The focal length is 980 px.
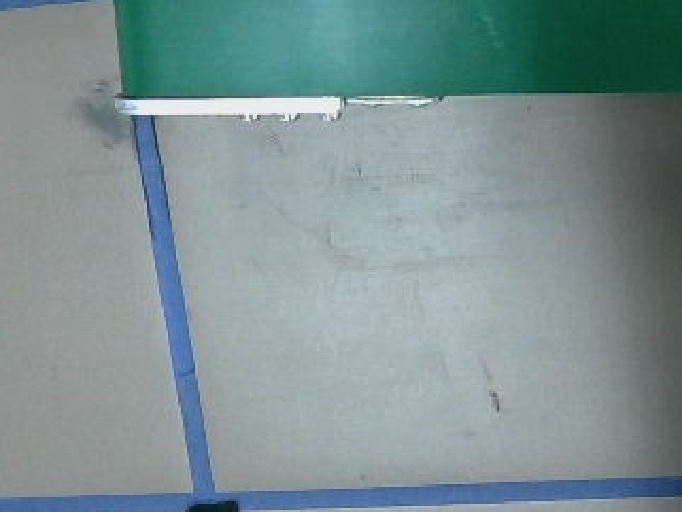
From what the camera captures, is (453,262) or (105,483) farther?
(105,483)

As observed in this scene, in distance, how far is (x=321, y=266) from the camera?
431 millimetres

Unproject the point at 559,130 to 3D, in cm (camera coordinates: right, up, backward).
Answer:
(8.9, 5.1, -39.2)

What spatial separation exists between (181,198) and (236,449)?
0.391 ft

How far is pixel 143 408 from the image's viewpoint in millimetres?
470

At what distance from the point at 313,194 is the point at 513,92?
127mm

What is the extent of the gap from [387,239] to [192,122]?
96 millimetres

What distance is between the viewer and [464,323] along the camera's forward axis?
16.78 inches

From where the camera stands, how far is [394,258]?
42.3 centimetres

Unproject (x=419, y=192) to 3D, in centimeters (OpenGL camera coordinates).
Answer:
(3.3, 2.7, -41.2)

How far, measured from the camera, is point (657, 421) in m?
0.423

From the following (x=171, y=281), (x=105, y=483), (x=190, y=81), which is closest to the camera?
(x=190, y=81)

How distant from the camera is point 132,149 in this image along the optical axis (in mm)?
431

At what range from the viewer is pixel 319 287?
1.425 feet

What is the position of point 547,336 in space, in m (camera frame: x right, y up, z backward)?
(0.088, -0.035, -0.421)

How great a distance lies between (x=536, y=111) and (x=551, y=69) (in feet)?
0.255

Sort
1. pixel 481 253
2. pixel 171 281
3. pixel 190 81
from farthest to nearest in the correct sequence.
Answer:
pixel 171 281
pixel 481 253
pixel 190 81

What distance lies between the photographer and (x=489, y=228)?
0.411 meters

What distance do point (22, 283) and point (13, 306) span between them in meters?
0.012

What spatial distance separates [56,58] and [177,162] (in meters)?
0.066

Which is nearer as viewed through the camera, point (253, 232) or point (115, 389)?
point (253, 232)

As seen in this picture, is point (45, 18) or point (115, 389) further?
point (115, 389)

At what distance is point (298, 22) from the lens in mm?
327
